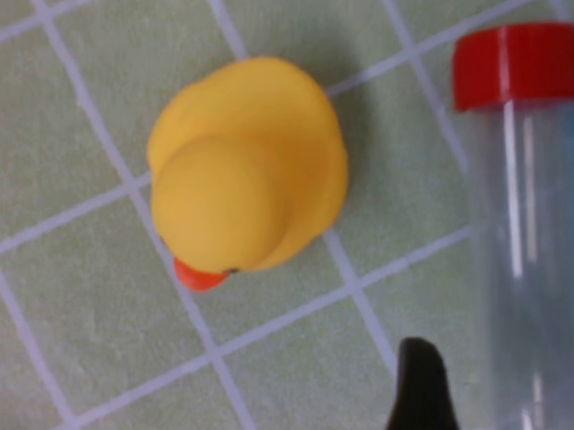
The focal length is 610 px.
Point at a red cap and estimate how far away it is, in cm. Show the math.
Position in the image: (519, 62)
Opposite edges: (517, 23), (522, 107)
Span in the image = sqrt((522 - 517)^2 + (107 - 23)^2) = 84 px
Physical span ≈ 1.9 cm
Distance from the camera = focal length * physical span / span in the image = 610 * 1.9 / 84 = 13.8 cm
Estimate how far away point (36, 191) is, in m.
0.154
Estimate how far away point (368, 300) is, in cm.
15.8
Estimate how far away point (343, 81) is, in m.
0.158
